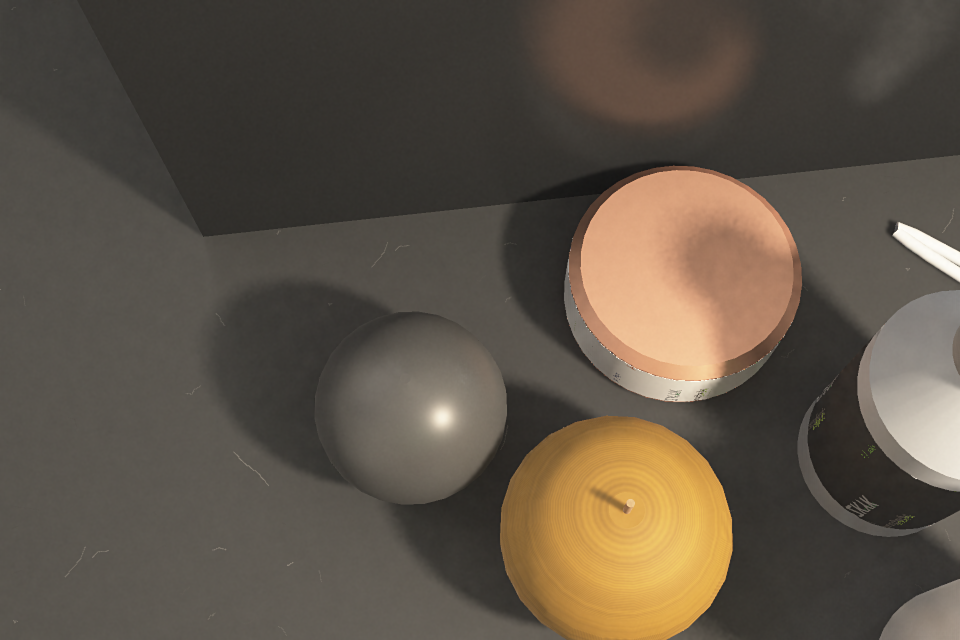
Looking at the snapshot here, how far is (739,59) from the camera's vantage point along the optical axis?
394 millimetres

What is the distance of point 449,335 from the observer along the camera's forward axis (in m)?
0.394

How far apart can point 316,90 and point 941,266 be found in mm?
252

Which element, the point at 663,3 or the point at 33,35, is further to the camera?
the point at 33,35

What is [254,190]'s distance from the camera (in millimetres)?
440

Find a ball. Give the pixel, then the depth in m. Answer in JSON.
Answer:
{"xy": [410, 408], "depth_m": 0.378}

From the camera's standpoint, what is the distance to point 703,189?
438mm

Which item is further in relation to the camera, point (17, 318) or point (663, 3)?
point (17, 318)

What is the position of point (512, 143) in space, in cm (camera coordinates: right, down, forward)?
(1.2, -6.4, 42.9)

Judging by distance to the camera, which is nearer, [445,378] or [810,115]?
[445,378]

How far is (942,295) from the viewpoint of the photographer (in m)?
0.363

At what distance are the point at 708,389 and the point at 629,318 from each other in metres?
0.040

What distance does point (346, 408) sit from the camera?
0.384 meters

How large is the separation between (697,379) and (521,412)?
6.9 centimetres

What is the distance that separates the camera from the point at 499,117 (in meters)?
0.411

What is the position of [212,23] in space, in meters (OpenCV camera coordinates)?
(-0.077, -0.086, 0.342)

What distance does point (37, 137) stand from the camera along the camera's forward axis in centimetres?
48.7

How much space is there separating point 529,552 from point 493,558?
0.059m
